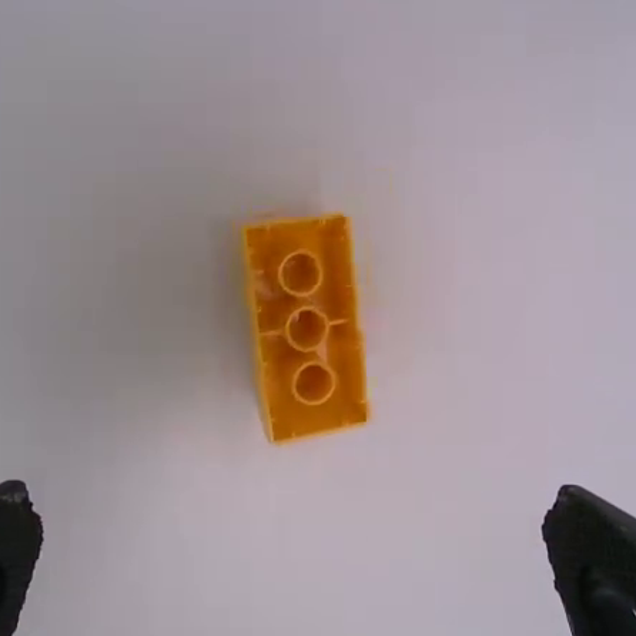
[request] how far do I still have to push forward to be even with the upturned orange brick located at (307,331)
Tell me briefly.
[reply] Estimated 0.075 m.
[request] Could you tell me how far to the left or right the upturned orange brick located at (307,331) is from the fingers? Tell me briefly.
[reply] My estimate is 0.005 m right.
